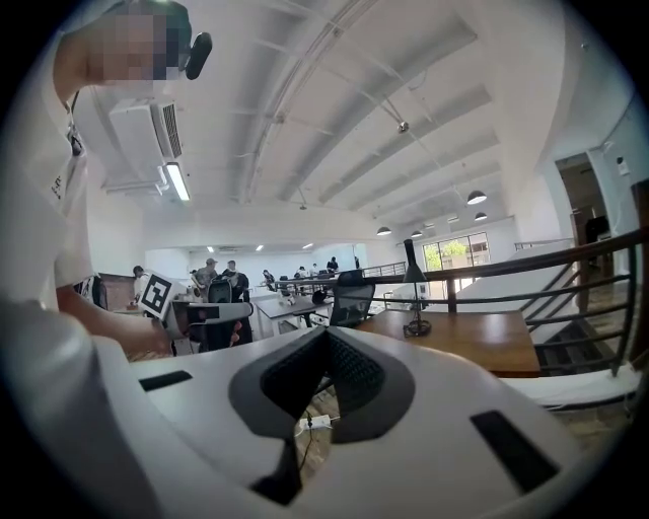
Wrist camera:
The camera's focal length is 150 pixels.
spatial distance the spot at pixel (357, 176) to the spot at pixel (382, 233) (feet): 7.8
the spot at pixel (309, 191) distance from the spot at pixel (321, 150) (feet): 6.5
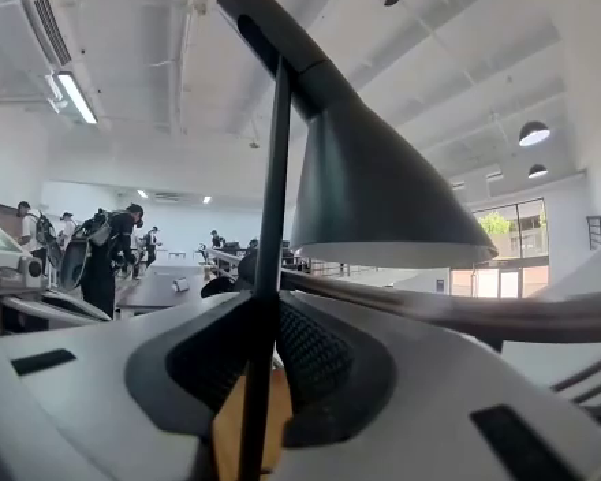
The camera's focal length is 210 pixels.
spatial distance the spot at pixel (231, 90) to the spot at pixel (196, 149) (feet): 5.6
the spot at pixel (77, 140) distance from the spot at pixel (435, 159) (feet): 30.3
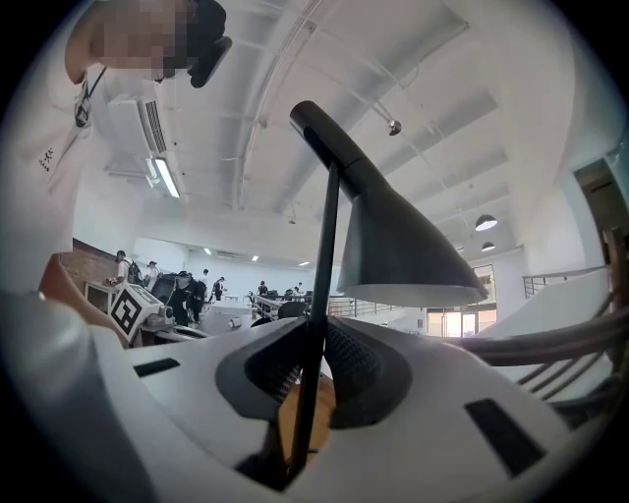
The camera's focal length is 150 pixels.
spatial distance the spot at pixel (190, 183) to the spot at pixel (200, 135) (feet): 5.3
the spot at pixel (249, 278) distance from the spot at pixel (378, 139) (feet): 18.7
